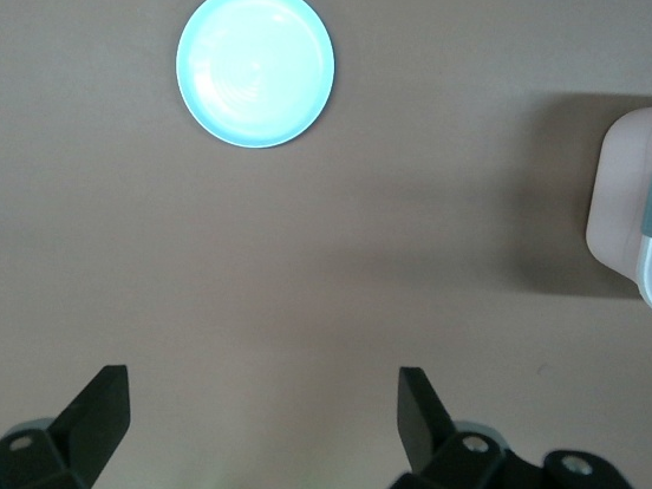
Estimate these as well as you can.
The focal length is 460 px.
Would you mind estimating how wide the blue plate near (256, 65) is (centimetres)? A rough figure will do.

about 19 centimetres

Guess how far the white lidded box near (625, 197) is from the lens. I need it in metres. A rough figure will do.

about 0.50 metres

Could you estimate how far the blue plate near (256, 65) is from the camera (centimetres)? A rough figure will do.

about 55 centimetres

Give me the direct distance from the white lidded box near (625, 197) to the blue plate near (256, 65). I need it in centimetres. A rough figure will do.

about 44 centimetres

